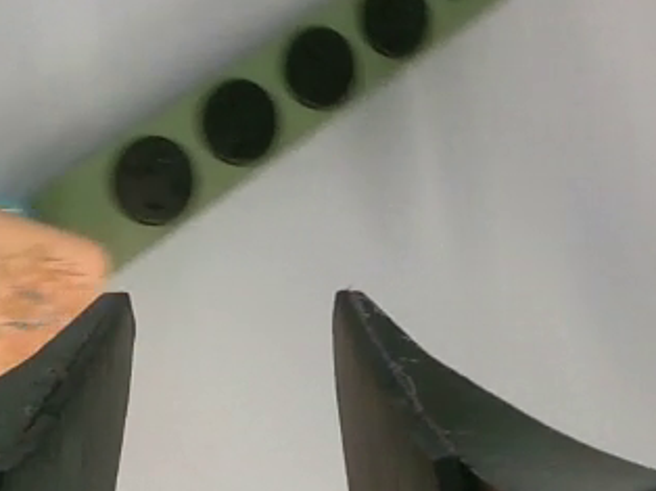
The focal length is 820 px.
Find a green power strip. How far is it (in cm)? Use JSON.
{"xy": [182, 157], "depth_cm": 33.5}
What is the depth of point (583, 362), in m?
0.43
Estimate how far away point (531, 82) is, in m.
0.42
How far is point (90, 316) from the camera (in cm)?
12.9
